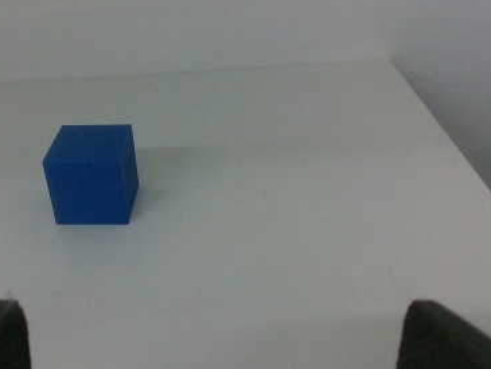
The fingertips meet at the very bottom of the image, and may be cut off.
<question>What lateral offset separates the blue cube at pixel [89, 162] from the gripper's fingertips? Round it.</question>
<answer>left 6 centimeters</answer>
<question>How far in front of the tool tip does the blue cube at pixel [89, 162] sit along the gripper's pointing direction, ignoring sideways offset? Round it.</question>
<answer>about 26 centimeters</answer>
